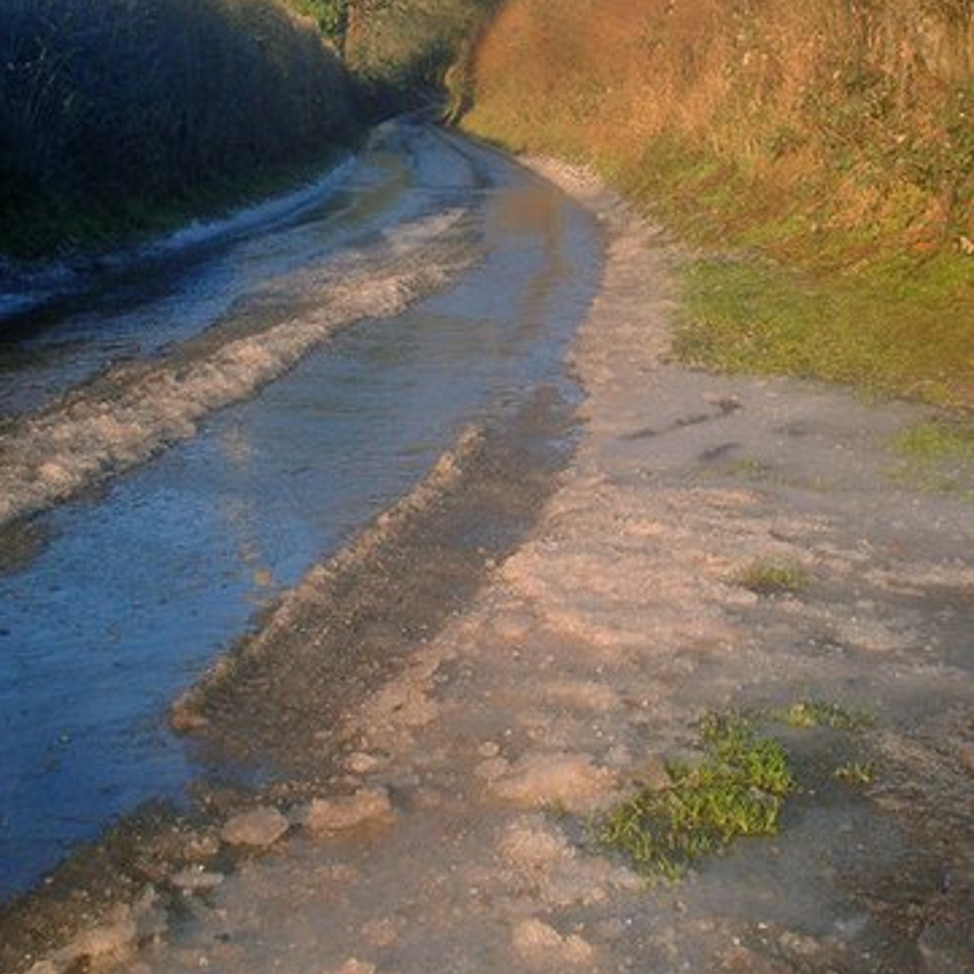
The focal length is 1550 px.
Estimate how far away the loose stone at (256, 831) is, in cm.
413.7
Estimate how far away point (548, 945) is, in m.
3.49
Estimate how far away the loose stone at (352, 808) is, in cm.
420.7
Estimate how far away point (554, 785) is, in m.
4.26
